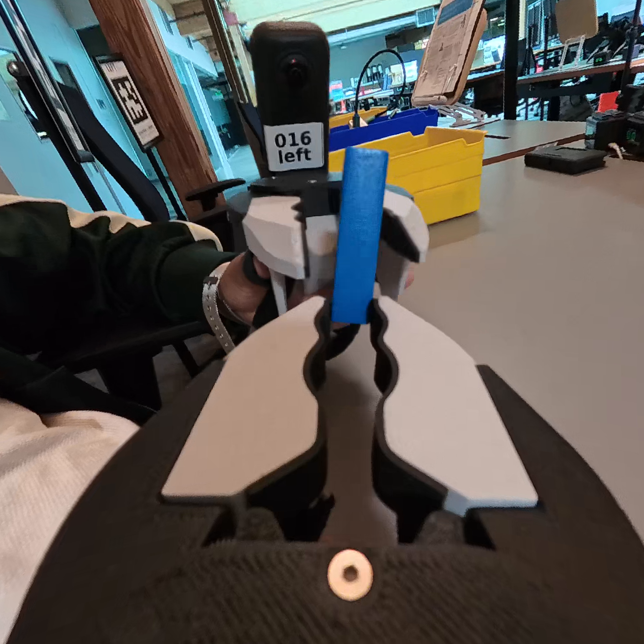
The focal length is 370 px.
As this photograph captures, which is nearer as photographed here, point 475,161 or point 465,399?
point 465,399

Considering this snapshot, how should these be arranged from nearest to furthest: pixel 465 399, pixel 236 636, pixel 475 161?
pixel 236 636
pixel 465 399
pixel 475 161

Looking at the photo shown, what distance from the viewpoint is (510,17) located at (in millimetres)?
1286

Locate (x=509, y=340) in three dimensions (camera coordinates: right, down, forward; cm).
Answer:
(14.5, 1.4, 26.8)

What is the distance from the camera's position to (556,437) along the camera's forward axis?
0.072 meters

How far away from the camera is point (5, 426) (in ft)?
0.851

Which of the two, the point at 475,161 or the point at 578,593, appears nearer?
the point at 578,593

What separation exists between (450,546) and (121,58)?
1922 millimetres

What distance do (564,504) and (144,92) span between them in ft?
6.575

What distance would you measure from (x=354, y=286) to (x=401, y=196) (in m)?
0.087

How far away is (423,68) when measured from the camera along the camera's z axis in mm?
1245

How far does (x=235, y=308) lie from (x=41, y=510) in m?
0.167

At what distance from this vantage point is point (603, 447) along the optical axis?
0.592ft

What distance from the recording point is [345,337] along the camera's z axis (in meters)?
0.245

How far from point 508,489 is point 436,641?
2.9 cm

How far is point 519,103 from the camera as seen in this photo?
12.612ft

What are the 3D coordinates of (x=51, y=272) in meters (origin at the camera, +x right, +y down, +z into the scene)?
(-0.249, -0.046, 0.368)

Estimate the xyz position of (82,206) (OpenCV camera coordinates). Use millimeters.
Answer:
(-2542, -1249, 4214)

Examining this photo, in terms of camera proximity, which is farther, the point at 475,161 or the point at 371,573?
the point at 475,161

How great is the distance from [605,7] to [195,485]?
23.980ft

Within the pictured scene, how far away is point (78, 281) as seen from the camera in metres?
0.390

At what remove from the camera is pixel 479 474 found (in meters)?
0.066

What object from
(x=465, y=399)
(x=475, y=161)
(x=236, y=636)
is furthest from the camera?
(x=475, y=161)
